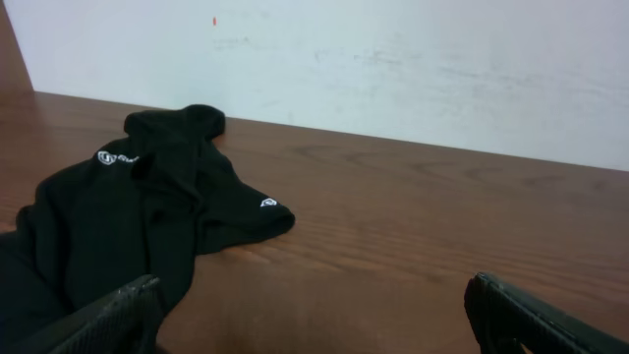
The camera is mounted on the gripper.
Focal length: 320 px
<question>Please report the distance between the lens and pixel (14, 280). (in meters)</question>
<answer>The depth is 0.226 m.</answer>
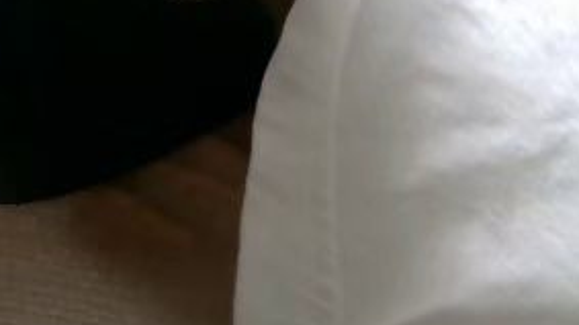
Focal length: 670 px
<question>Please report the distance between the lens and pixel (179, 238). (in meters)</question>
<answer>The depth is 0.200 m.</answer>
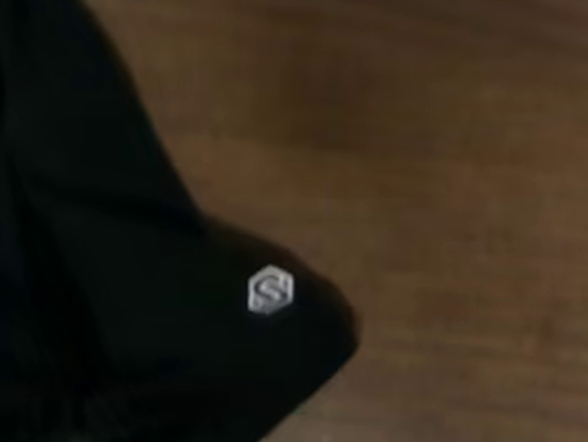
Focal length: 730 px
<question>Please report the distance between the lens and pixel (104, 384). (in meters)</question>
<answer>The depth is 0.291 m.</answer>
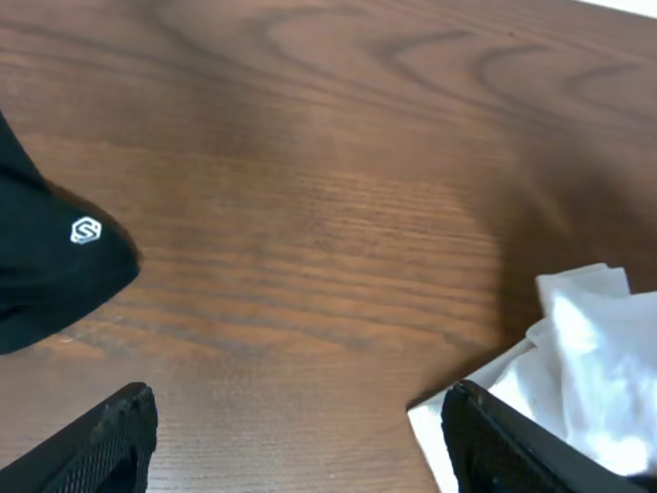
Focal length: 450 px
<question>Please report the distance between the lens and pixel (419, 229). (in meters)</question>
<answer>The depth is 0.362 m.</answer>
